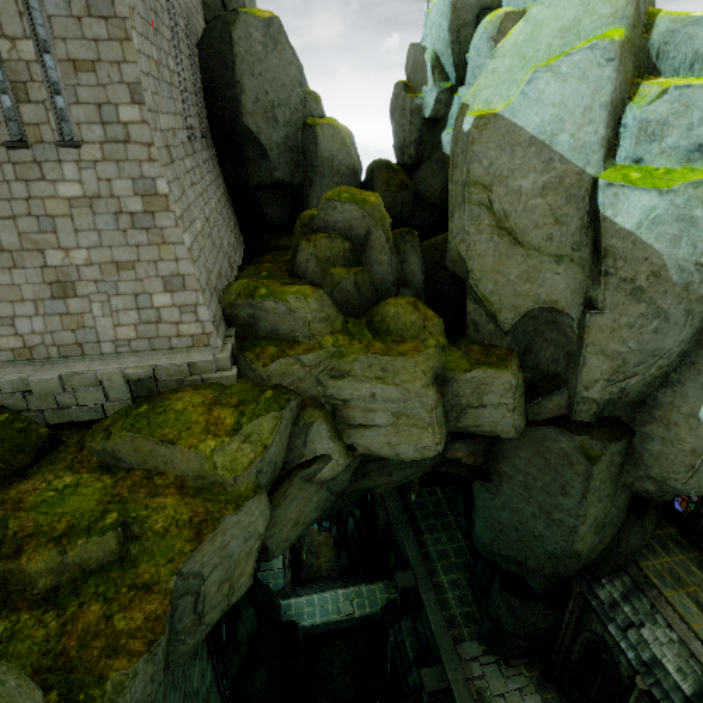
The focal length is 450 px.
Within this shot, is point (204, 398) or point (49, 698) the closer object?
point (49, 698)

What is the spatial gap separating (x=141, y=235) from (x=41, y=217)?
198 centimetres

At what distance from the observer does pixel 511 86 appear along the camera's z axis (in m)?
11.7

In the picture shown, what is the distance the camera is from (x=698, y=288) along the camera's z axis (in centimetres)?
969

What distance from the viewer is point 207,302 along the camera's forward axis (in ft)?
36.1

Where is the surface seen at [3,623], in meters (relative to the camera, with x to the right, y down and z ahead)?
(-5.16, 4.04, 6.80)

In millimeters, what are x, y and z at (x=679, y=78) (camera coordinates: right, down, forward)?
(7532, -6271, 10153)

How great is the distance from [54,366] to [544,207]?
12358 millimetres

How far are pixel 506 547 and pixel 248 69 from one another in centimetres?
1986

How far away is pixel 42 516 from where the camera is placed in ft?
26.8

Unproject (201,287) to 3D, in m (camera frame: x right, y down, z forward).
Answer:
(-3.56, -1.52, 10.83)

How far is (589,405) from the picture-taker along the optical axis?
1192 cm

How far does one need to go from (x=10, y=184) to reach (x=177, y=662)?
9833 millimetres

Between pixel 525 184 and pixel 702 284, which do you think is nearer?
pixel 702 284

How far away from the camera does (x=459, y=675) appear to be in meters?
18.1

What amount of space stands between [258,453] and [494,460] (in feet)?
26.0

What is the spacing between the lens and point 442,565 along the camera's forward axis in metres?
23.5

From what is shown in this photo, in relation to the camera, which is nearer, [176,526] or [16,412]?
[176,526]

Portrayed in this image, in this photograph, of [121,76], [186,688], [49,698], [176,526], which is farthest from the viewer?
[186,688]

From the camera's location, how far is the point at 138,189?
32.5 ft

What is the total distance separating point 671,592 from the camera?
13.9 metres

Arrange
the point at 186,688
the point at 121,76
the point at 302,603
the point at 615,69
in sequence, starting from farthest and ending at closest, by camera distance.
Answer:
the point at 302,603
the point at 186,688
the point at 615,69
the point at 121,76

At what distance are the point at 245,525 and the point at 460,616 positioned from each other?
16.9 metres
